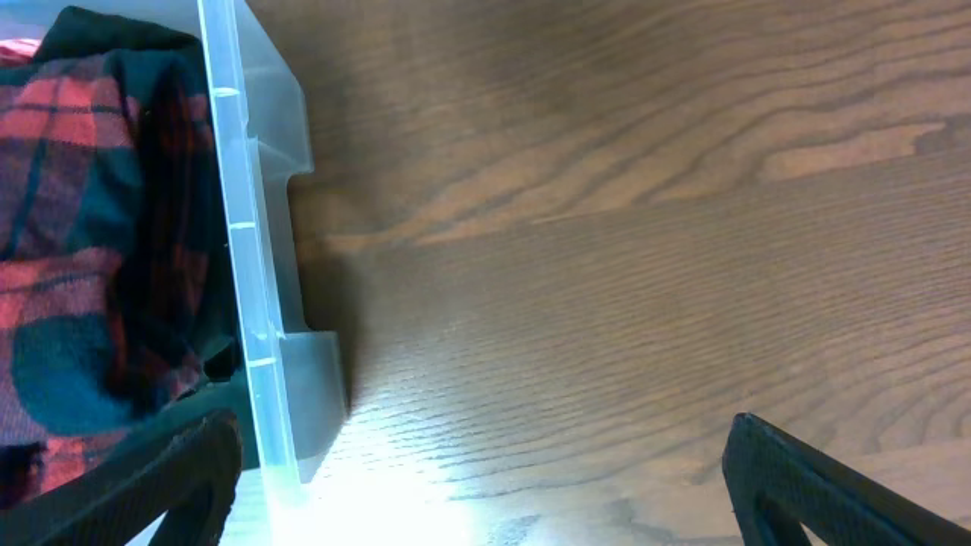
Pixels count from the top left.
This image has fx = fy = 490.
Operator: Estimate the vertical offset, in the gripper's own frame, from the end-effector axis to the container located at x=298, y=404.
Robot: down 6.2 cm
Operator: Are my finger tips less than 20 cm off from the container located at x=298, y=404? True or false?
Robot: true
